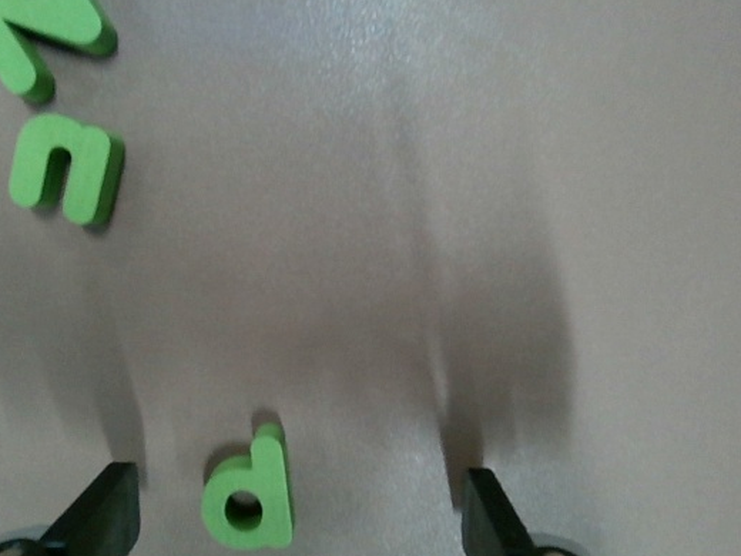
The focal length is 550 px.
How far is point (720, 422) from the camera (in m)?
0.144
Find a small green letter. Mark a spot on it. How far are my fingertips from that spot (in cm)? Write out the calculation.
Where the fingertips would meet: pixel (301, 494), depth ≈ 16.4 cm
Small green letter: pixel (238, 525), depth ≈ 15.1 cm
Forward = object depth - fingertip depth = 15.1 - 16.4 = -1.3 cm
Right of the fingertips ≈ -1.6 cm
Down from the fingertips ≈ 0.3 cm
Straight-line distance = sqrt(forward^2 + right^2 + down^2) = sqrt((-1.3)^2 + (-1.6)^2 + 0.3^2) = 2.1 cm
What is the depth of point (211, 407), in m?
0.152
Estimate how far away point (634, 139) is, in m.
0.134
